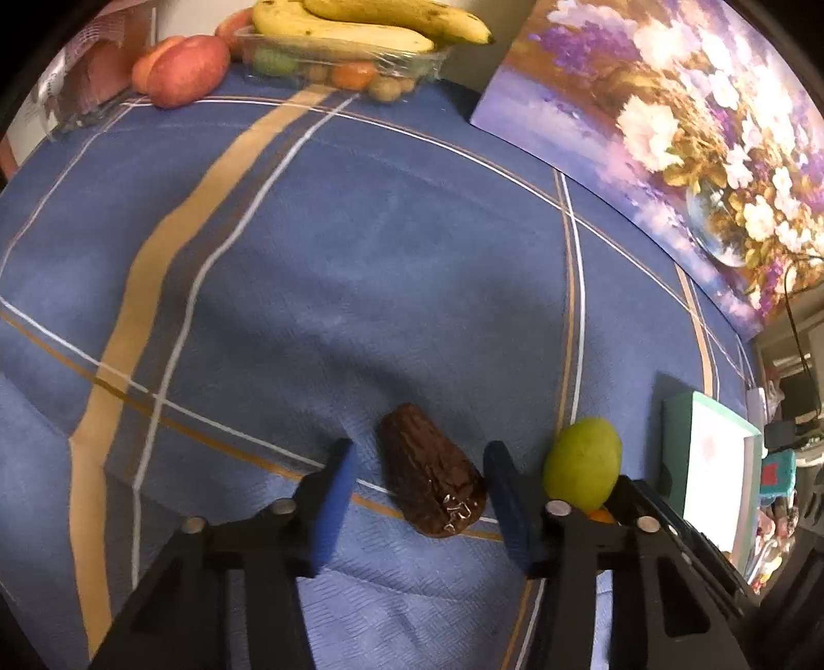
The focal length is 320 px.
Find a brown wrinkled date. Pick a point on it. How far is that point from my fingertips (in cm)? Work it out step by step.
Where the fingertips would meet: pixel (415, 444), depth ≈ 13.1 cm
Brown wrinkled date: pixel (439, 487), depth ≈ 10.4 cm
Ahead = object depth − fingertip depth = 10.4 − 13.1 = -2.7 cm
Right of the fingertips ≈ 0.8 cm
Down from the fingertips ≈ 0.9 cm
Distance = √(ahead² + right² + down²) = √((-2.7)² + 0.8² + 0.9²) = 3.0 cm
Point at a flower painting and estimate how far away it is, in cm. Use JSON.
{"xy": [616, 124], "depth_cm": 17.7}
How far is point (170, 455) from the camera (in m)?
0.095
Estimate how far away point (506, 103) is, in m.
0.193
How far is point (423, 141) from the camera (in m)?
0.186
